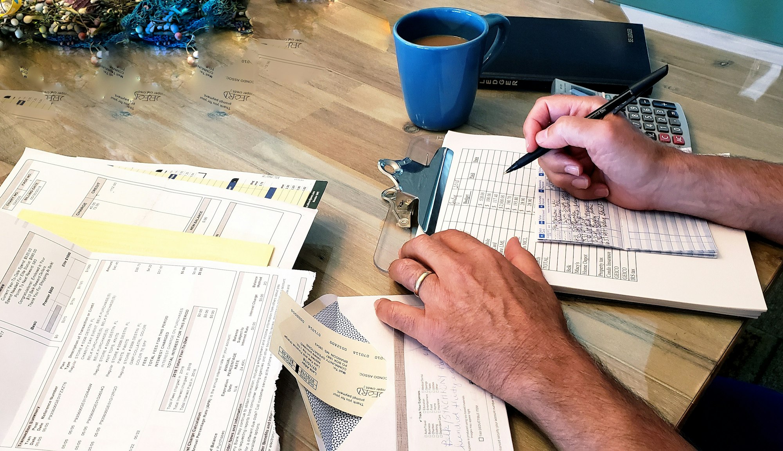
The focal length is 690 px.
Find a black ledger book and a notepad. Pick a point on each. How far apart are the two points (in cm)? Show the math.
Black ledger book: at (569, 55), depth: about 66.2 cm
Notepad: at (588, 263), depth: about 49.3 cm
Gap across the image: about 19.3 cm
Depth gap = 66.2 - 49.3 = 16.9 cm
Total distance = sqrt(gap across the image^2 + depth gap^2) = sqrt(19.3^2 + 16.9^2) = 25.7 cm
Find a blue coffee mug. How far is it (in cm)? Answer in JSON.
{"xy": [444, 64], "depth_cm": 56.6}
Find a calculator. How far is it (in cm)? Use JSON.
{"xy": [644, 114], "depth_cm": 60.1}
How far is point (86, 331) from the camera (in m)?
0.468
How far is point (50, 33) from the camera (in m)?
0.758
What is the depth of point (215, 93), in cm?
69.3
